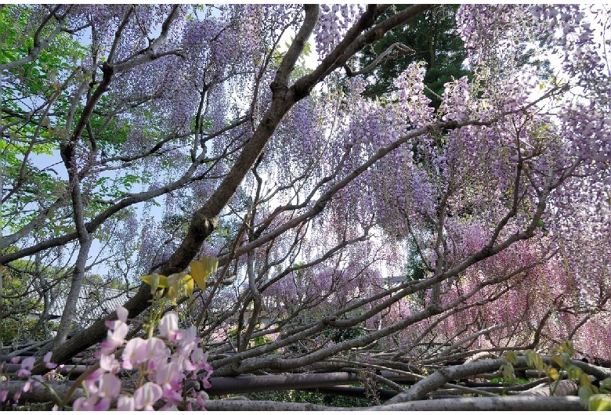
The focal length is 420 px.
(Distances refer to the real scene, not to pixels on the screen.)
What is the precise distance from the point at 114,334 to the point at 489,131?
2083 mm

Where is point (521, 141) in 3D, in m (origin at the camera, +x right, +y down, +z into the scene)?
(1.01, -0.31, 1.98)

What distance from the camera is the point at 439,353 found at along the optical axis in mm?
2426

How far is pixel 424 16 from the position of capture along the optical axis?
946 centimetres

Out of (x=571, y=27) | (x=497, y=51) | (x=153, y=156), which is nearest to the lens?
(x=571, y=27)

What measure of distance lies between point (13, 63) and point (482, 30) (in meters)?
2.52

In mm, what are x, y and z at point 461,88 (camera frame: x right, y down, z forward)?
(922, -705, 2506)

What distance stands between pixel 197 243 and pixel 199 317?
0.70 feet

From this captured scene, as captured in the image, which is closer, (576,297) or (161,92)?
(576,297)

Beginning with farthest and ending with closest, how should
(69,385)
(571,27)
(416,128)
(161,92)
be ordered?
(161,92) > (416,128) > (571,27) > (69,385)

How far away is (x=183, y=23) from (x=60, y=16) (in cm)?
105

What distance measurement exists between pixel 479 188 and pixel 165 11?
3133 millimetres

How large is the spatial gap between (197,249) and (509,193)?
1.73 metres

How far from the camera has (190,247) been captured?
1.27 metres

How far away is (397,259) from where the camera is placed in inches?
190

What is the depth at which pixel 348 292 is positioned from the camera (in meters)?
6.75

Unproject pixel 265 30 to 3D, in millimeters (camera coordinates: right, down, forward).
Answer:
(-269, -1180, 2838)

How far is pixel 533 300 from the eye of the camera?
101 inches

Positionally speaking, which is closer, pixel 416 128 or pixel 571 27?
pixel 571 27

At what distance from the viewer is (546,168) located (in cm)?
195

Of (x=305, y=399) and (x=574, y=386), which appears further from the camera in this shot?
(x=305, y=399)

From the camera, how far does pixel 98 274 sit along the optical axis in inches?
235

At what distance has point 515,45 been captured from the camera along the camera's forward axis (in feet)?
6.47
